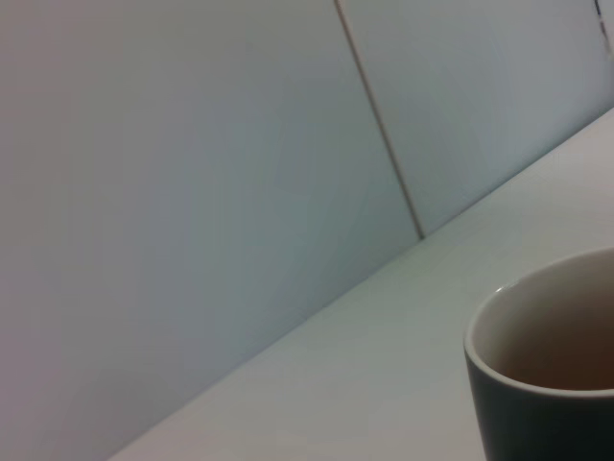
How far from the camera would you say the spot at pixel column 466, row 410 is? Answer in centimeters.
about 28.3 cm
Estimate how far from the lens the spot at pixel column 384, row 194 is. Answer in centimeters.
about 50.6 cm
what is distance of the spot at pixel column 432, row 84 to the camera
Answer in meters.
about 0.541 m
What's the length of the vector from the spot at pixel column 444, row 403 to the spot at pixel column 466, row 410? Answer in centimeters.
about 1.4 cm
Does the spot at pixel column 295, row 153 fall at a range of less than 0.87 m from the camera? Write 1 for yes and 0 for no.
1
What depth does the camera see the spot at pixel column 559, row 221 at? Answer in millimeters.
about 451 mm
